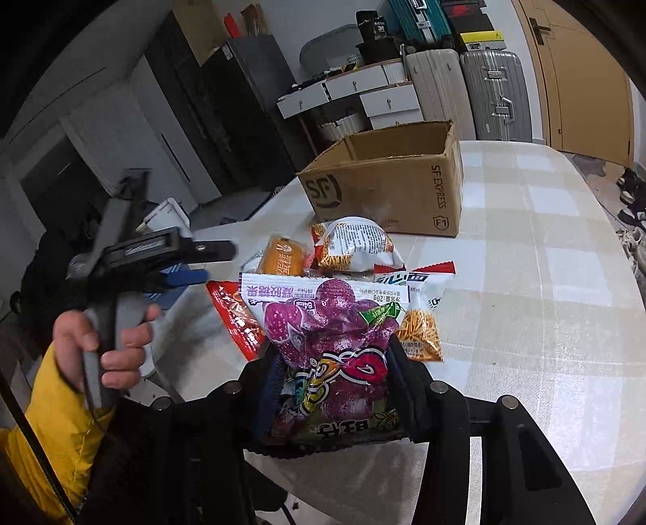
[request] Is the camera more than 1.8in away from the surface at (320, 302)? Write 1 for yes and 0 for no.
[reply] 1
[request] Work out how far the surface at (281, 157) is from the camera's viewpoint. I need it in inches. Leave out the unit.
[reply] 69.5
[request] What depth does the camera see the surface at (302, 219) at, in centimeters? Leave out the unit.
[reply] 43.6
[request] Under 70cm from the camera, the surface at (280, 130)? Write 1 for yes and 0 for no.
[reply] 0
